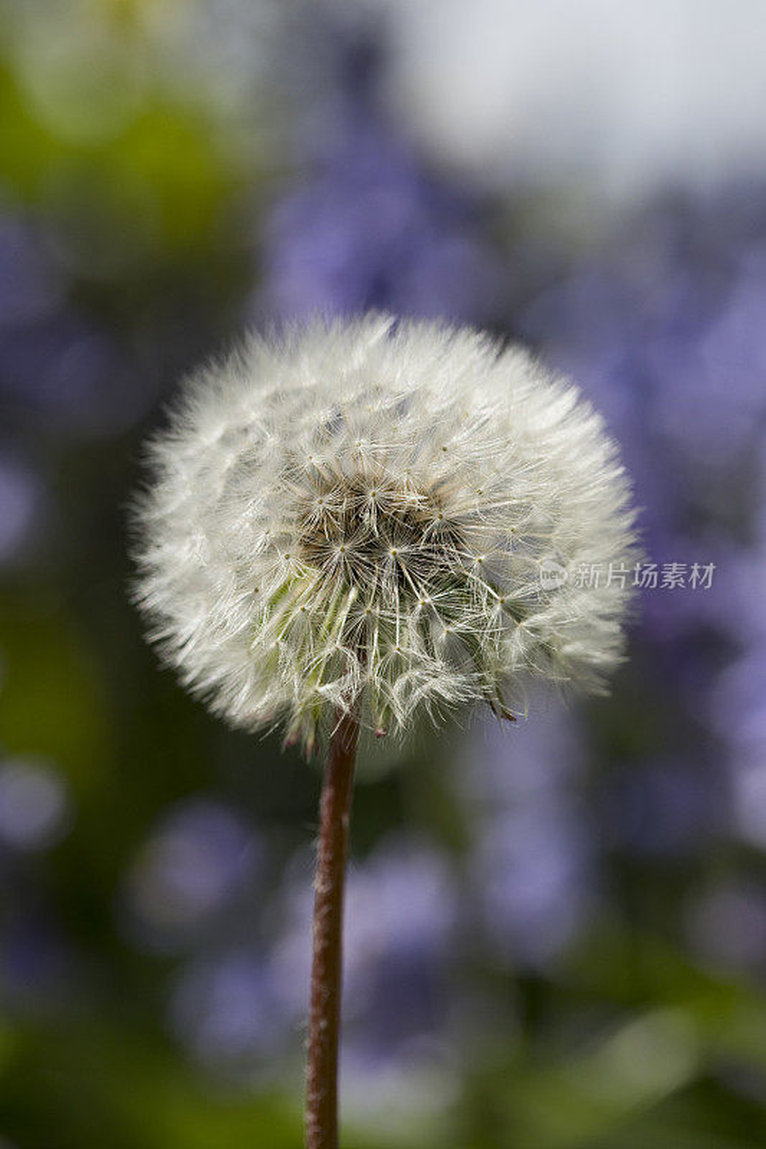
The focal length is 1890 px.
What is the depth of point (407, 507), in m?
0.171
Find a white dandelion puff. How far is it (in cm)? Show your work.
Position in the image: (383, 526)
Opposite edges: (141, 539), (633, 517)
Size in pixels = sqrt((633 - 141)^2 + (539 - 517)^2) = 492 px
Physical size: about 4.5 cm
Depth = focal length * physical size / size in pixels = 1890 * 4.5 / 492 = 17.3 cm
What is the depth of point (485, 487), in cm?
17.2
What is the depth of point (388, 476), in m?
0.172
